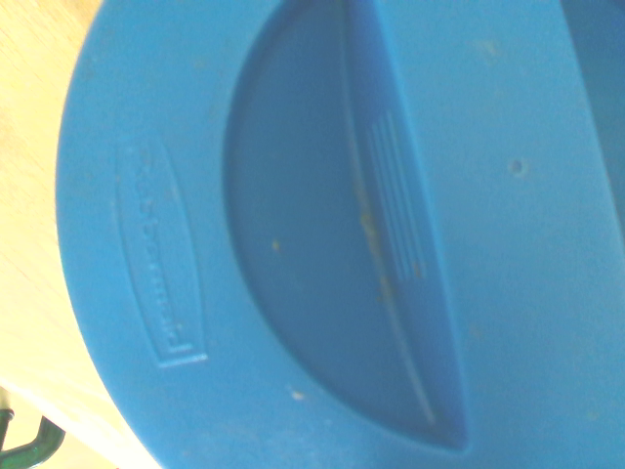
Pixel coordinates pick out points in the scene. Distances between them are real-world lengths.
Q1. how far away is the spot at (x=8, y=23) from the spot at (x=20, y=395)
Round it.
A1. Around 11 in, point to point.

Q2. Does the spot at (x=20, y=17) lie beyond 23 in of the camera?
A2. no

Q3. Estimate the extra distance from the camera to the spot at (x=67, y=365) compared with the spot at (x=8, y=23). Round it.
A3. It's 6 in farther away.

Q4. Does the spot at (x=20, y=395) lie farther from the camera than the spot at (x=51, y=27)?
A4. yes

